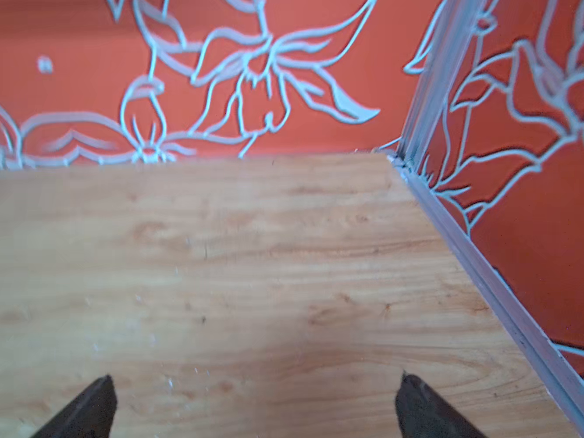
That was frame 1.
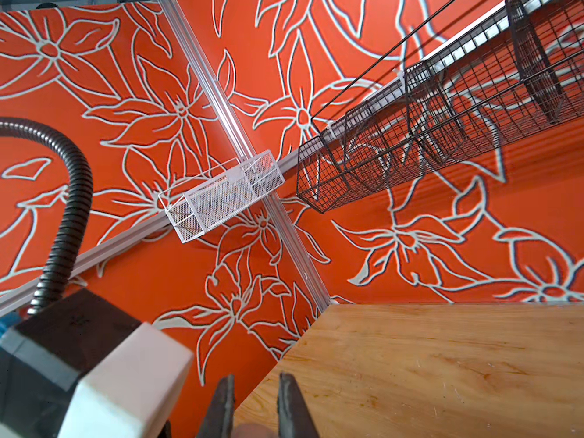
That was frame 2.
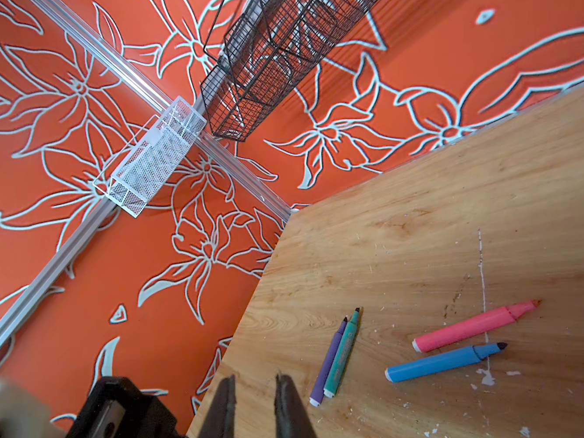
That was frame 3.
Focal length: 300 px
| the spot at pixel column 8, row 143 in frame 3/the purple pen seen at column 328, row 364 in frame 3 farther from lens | the spot at pixel column 8, row 143 in frame 3 |
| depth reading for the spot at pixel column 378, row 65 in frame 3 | 53 centimeters |
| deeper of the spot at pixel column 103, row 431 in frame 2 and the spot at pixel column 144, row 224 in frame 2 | the spot at pixel column 144, row 224 in frame 2 |
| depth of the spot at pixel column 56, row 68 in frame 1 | 39 centimeters |
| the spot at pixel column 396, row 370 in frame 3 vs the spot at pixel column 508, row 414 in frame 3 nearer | the spot at pixel column 508, row 414 in frame 3 |
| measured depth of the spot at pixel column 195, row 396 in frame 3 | 69 centimeters |
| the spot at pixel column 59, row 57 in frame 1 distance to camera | 38 centimeters |
